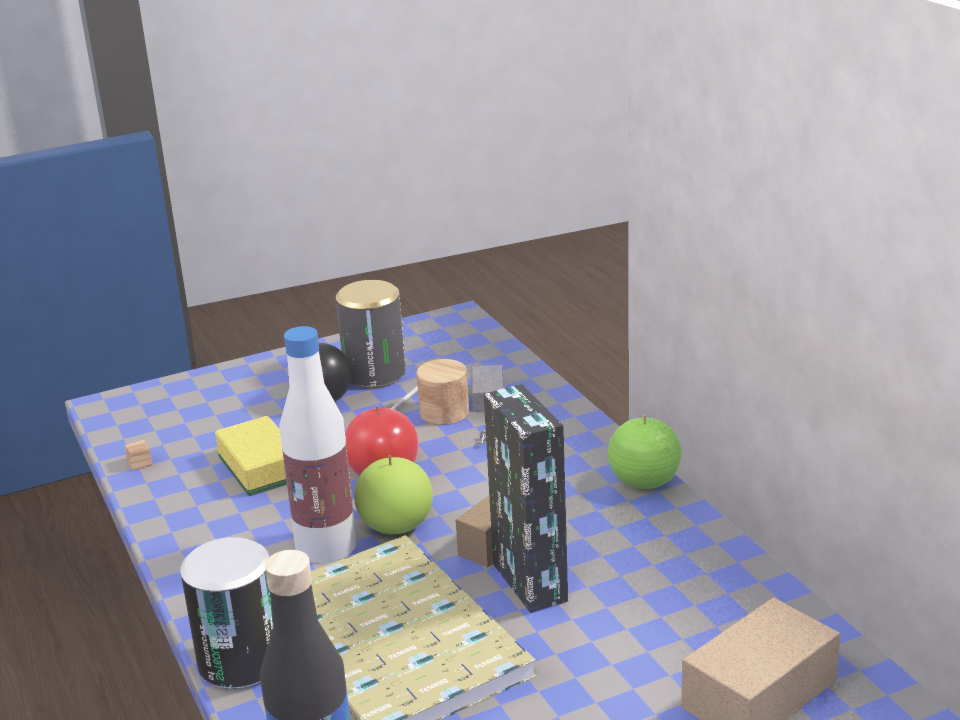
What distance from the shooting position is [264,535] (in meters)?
1.420

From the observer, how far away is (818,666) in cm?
115.7

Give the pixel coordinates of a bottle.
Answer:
[315,456]

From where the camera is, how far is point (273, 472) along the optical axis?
58.57 inches

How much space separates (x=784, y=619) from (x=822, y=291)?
1.691ft

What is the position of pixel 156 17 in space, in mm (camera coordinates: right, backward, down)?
(-771, -3406, -816)

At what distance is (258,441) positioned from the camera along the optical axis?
4.983 feet

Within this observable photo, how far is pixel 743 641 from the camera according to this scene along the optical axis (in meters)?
1.160

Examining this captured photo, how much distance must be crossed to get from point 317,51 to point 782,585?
2570 mm

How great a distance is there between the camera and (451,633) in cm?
123.9

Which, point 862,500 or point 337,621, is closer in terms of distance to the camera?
point 337,621

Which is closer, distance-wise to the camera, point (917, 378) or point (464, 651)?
point (464, 651)

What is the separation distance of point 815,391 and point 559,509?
20.31 inches

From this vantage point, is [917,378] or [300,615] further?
[917,378]

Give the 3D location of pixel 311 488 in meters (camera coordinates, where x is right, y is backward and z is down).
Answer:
(-0.157, -1.335, 0.120)

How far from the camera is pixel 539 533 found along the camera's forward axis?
1.253 meters

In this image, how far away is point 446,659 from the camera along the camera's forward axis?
3.965 feet

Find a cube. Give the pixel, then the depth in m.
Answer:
[138,455], 1.538 m

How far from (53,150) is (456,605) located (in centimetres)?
178.4
